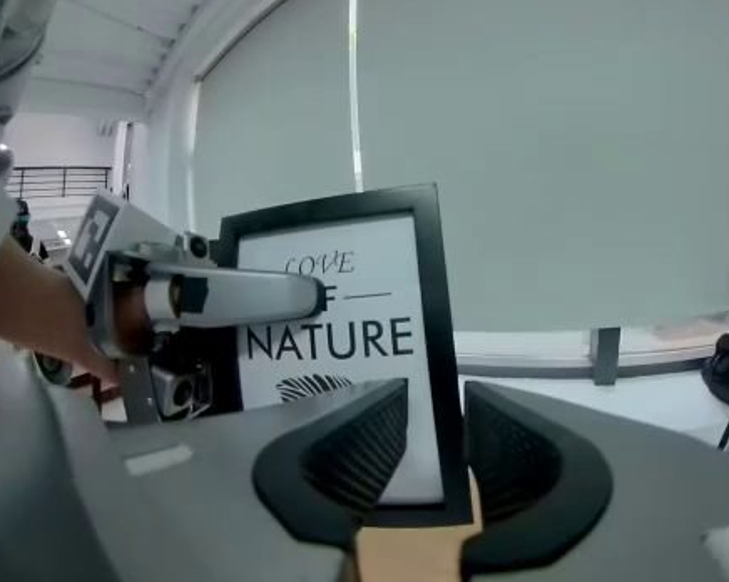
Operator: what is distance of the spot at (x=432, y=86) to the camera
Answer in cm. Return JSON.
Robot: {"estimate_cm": 69}
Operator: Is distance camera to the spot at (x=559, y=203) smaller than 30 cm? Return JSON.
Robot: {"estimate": false}
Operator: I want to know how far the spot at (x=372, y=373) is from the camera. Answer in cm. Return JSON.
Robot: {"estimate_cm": 15}
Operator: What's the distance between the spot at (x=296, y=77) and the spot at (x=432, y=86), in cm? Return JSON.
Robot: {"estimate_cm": 79}
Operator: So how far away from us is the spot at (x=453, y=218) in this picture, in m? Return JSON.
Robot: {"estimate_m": 0.77}
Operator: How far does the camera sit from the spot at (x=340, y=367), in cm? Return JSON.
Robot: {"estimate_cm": 15}
